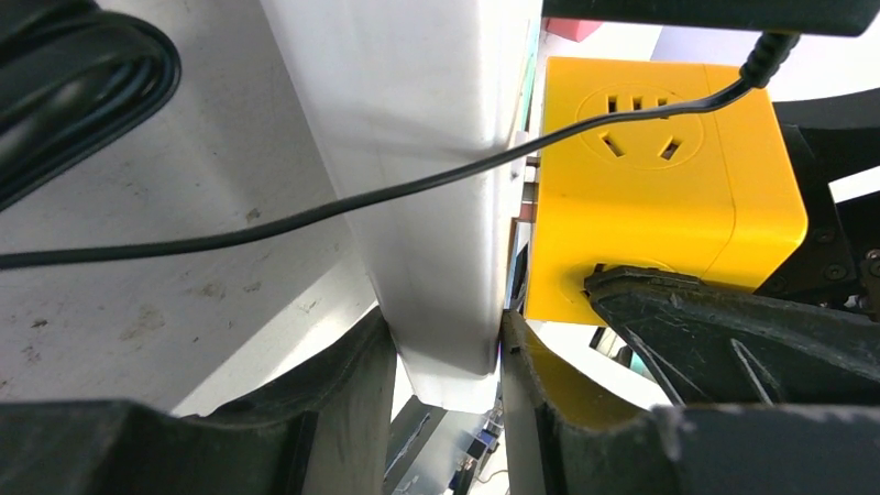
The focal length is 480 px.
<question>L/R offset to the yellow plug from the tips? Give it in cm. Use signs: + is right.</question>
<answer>5.1</answer>
